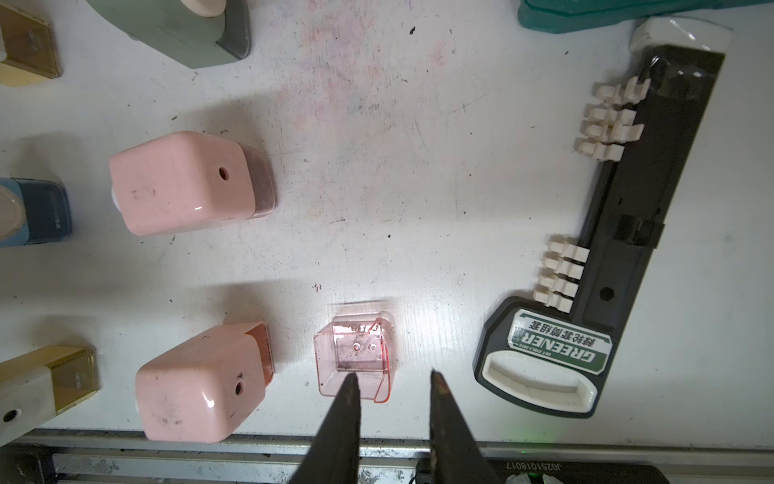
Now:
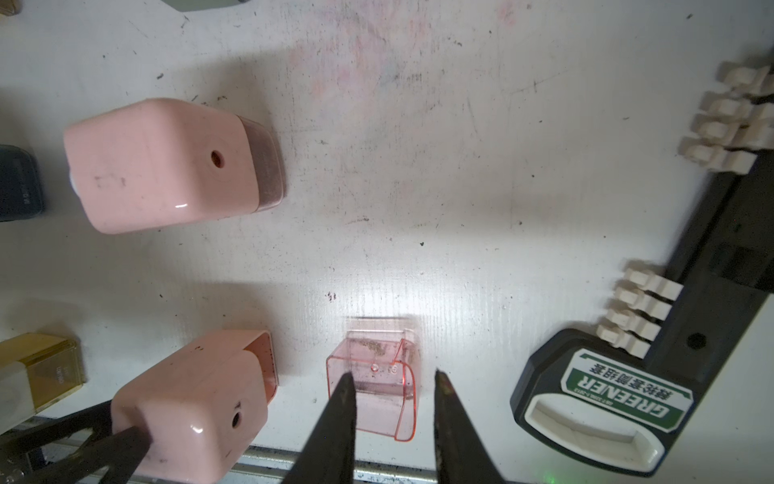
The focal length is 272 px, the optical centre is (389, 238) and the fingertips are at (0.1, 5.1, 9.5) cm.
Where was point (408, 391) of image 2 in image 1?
[386, 365]
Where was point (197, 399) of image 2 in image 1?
[207, 366]
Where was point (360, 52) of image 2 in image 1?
[332, 90]
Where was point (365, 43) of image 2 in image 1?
[335, 84]
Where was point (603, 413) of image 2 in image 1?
[544, 363]
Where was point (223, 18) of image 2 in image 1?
[225, 72]
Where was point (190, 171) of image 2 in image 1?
[204, 182]
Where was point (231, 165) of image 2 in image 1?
[233, 178]
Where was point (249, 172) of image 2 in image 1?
[247, 184]
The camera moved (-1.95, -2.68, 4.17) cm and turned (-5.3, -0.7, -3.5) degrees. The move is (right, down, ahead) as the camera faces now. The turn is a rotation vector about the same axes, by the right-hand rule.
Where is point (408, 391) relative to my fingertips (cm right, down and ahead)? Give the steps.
Match in image 1: (386, 365)
Lens distortion: small
Without the rotation = (386, 365) rotated by (5.3, 0.7, 3.5) degrees = (383, 335)
Disparity in y = 335 - 391 = -56 px
Pixels from centre = 335 - 238 = 97 px
Depth = (focal length × move down - pixels from centre × move ahead) / disparity = (272 × (-2.68) - 97 × 4.17) / (-56) = (-728.96 - 404.49) / (-56) = -1133.45 / (-56) = 20.2 cm
Right of the camera ≈ 1.4 cm
Down from the camera ≈ 10.6 cm
Offset = (right, down, depth) - fingertips = (1.4, 10.6, 20.2) - (0.1, 5.1, 9.5) = (1.3, 5.5, 10.7) cm
Would closing now pinch that exact spot? no
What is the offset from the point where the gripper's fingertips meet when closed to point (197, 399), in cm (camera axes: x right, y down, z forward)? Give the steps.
Match in image 1: (207, 366)
Lens distortion: small
Without the rotation = (207, 366) rotated by (5.3, 0.7, 3.5) degrees = (212, 325)
Disparity in y = 325 - 399 = -74 px
Pixels from centre = 325 - 238 = 87 px
Depth = (focal length × move down - pixels from centre × move ahead) / disparity = (272 × (-2.68) - 87 × 4.17) / (-74) = (-728.96 - 362.79) / (-74) = -1091.75 / (-74) = 14.8 cm
Right of the camera ≈ -10.6 cm
Down from the camera ≈ 8.2 cm
Offset = (right, down, depth) - fingertips = (-10.6, 8.2, 14.8) - (0.1, 5.1, 9.5) = (-10.7, 3.1, 5.3) cm
Would closing now pinch that exact spot? no
